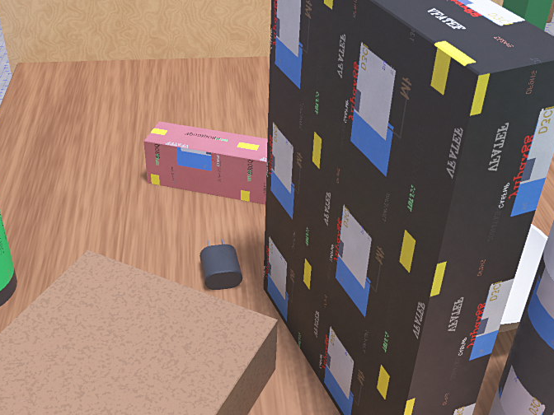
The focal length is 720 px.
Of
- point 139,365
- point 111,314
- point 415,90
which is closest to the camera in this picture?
point 415,90

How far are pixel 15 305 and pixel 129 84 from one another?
1.275ft

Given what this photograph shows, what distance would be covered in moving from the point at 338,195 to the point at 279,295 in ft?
0.54

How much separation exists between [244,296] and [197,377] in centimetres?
14.3

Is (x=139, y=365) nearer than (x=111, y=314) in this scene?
Yes

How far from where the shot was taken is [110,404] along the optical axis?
44.2cm

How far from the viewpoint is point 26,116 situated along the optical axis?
32.32 inches

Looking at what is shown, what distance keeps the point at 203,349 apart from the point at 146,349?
0.124ft

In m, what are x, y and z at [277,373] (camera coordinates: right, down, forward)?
(0.000, 0.123, 0.535)

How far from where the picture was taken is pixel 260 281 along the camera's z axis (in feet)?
2.02

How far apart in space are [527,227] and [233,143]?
37.6 cm

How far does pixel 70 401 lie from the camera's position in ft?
1.45

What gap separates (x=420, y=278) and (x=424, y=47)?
0.378ft

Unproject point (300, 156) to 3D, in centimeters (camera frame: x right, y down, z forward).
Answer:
(1.5, -3.3, 47.0)

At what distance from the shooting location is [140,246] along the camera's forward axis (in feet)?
2.12

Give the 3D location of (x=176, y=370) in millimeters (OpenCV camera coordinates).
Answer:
(-65, 105, 466)

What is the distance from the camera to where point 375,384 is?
44.2 centimetres

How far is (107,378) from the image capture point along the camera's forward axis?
458mm

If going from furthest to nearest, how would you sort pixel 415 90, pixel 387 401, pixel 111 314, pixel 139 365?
pixel 111 314 → pixel 139 365 → pixel 387 401 → pixel 415 90

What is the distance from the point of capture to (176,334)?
49.0 cm

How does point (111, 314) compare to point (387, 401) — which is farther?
point (111, 314)

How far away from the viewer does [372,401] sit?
0.45 meters
